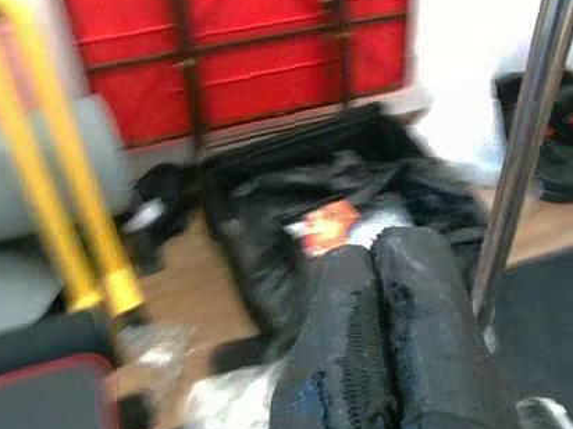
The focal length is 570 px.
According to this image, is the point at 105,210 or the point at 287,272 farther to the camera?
the point at 105,210

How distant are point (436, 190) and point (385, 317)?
1145 millimetres

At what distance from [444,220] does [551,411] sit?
41.6 cm

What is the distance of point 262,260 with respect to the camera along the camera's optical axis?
1.024 metres

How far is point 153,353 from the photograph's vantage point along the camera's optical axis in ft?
3.767

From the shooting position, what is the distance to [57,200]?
113.0 centimetres

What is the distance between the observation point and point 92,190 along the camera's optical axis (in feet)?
3.899

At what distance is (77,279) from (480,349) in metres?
1.249

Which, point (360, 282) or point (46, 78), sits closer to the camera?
point (360, 282)

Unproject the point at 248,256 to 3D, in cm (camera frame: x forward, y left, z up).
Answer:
(103.5, 6.5, -7.3)

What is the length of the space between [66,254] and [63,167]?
0.177 metres

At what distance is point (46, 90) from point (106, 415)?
69.6cm

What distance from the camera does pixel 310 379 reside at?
7.0 centimetres

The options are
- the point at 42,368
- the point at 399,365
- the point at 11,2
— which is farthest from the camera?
the point at 11,2

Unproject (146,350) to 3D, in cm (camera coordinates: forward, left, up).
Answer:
(116.0, 26.8, -26.3)

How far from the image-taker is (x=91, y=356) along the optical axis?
24.15 inches

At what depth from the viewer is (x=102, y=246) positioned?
1264 millimetres

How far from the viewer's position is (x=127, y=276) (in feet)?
4.273

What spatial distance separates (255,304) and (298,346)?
0.973 meters

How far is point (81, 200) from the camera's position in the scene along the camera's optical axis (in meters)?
1.190

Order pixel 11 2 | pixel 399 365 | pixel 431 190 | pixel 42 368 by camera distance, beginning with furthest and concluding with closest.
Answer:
pixel 431 190, pixel 11 2, pixel 42 368, pixel 399 365

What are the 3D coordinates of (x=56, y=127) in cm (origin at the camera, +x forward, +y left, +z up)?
(108.4, 42.4, 16.5)
